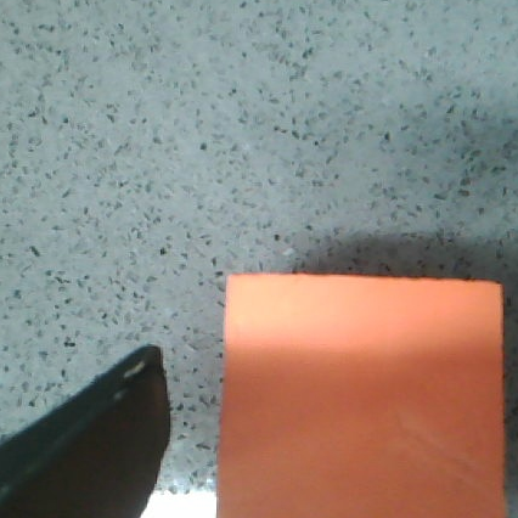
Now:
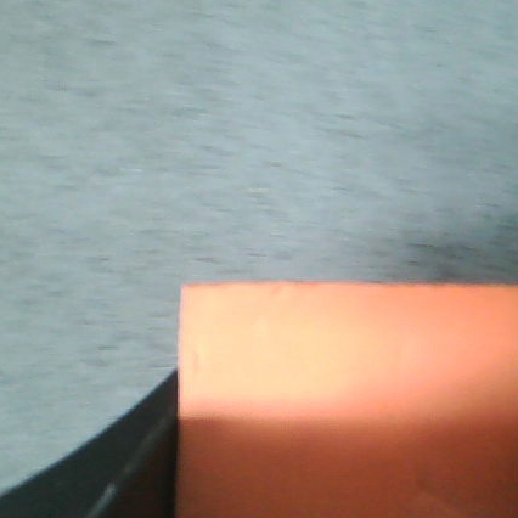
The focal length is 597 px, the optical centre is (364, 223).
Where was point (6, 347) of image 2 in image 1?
out of view
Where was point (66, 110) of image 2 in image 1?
out of view
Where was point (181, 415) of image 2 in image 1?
on the gripper
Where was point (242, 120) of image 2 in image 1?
out of view
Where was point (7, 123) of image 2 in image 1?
out of view
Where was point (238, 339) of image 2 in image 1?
moved
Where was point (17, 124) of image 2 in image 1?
out of view
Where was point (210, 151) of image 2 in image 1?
out of view
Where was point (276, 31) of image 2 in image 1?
out of view
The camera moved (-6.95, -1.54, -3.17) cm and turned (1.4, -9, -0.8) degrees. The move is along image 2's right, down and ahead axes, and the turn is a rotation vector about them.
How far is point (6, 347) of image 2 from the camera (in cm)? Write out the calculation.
In image 1: out of view, so can't triangulate
Estimated depth ≈ 23.8 cm
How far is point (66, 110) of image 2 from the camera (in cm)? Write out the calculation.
In image 1: out of view, so can't triangulate
Estimated depth ≈ 25.8 cm
